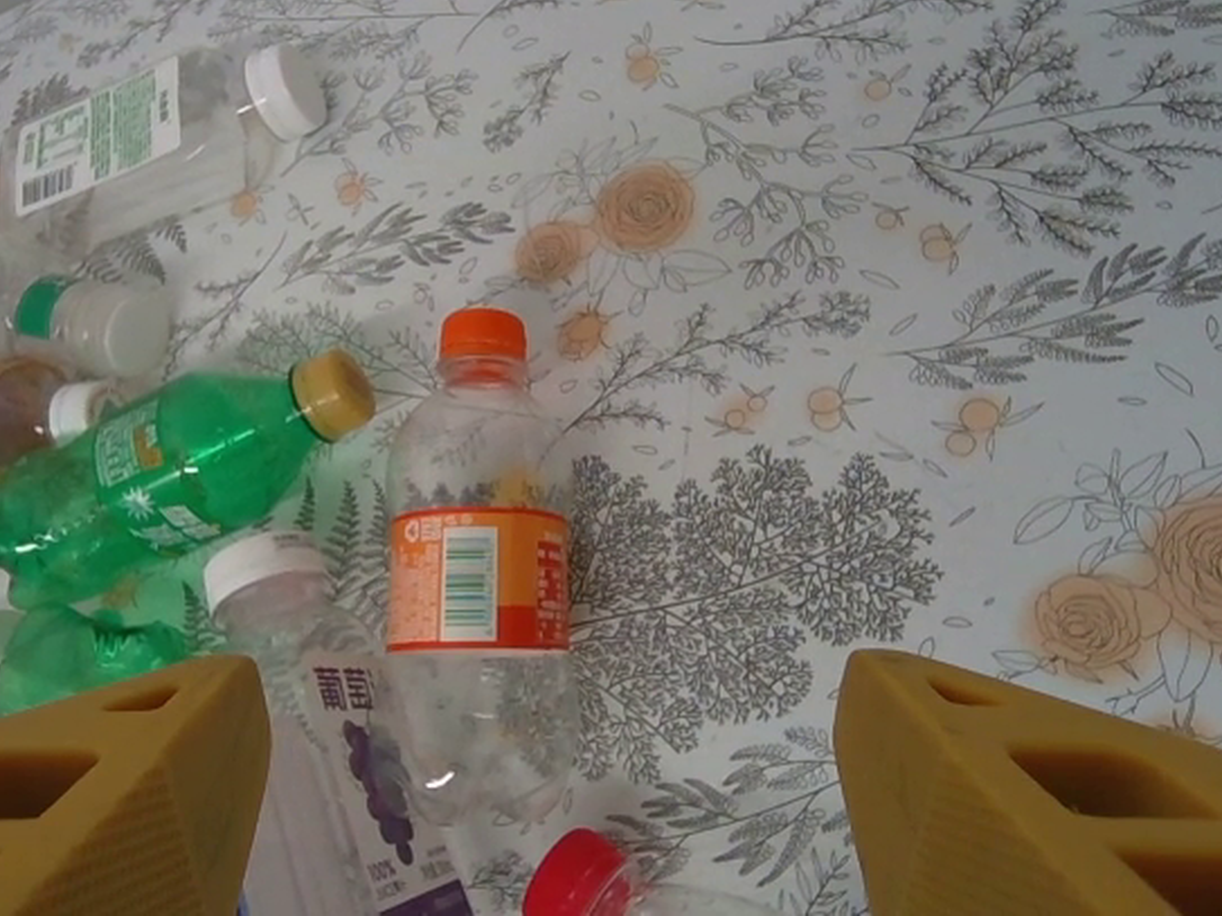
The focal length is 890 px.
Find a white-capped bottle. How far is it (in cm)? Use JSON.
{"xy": [187, 133], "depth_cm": 38.3}
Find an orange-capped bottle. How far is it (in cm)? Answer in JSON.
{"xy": [482, 712], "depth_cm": 27.8}
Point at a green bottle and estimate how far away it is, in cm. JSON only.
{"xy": [196, 460], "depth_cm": 30.8}
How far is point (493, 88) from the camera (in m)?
0.389
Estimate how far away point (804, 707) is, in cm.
27.1
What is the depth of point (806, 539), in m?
0.287
